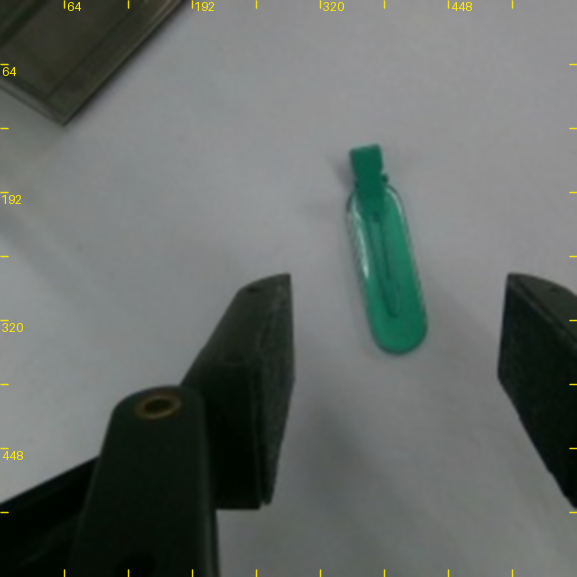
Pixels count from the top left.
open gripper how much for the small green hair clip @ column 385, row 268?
1.5 cm
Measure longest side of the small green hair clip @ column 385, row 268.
5.3 cm
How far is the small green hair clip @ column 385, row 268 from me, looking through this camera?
13.7 cm
